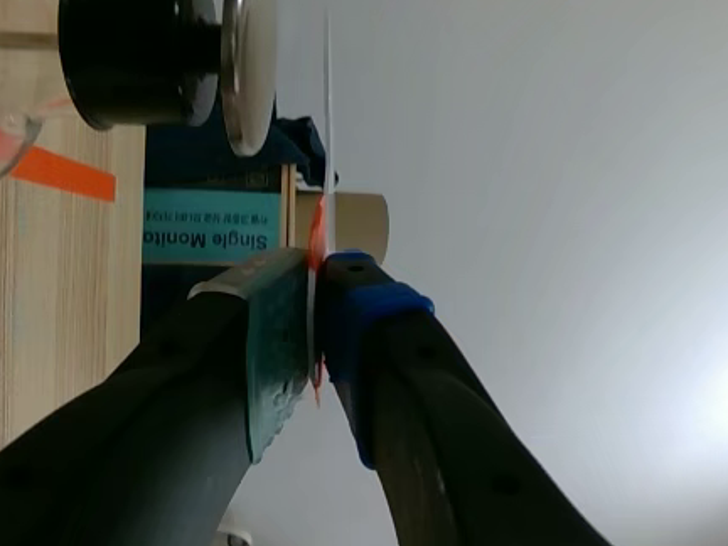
Question: Depth to the disc @ (253, 26), please. [cm]
Answer: Roughly 13.9 centimetres.

Question: camera to point (646, 37) distance pls
[cm]
Answer: Approximately 95.8 centimetres.

Question: Out of point (46, 496) and point (423, 145), which is closer in?
Answer: Point (46, 496), it seems.

Question: Identify the one closer to the camera: point (619, 78) or point (235, 90).
Answer: Looks like point (235, 90).

Question: what is distance between point (107, 415) and the disc @ (253, 26)
[cm]
Answer: roughly 9.5 centimetres

Question: If I'm looking through this camera, how far away is point (107, 415)? [cm]
Answer: Point (107, 415) sits about 7.4 centimetres away.

